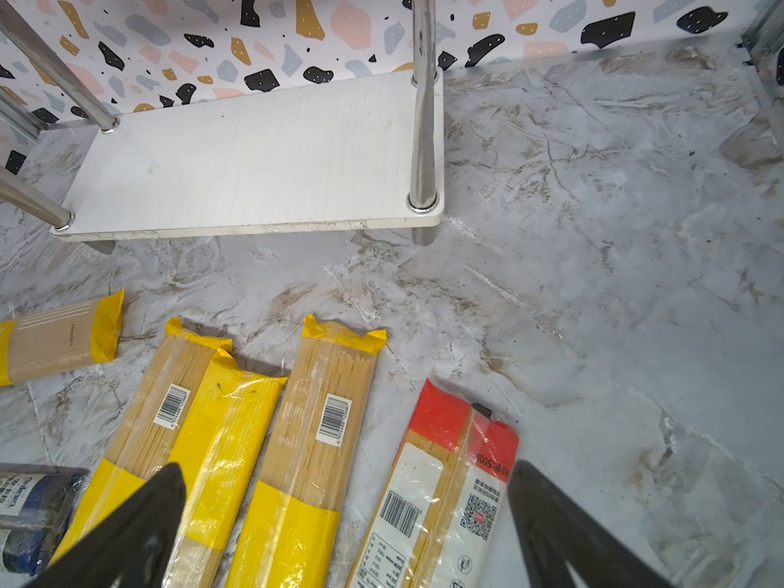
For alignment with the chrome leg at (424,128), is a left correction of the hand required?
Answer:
no
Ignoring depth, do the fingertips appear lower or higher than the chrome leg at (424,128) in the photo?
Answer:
lower
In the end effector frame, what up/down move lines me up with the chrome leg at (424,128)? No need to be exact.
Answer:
up by 3 inches
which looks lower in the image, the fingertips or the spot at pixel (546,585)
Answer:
the spot at pixel (546,585)
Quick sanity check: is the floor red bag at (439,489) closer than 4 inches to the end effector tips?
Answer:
no
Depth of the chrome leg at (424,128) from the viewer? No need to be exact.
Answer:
about 9 inches
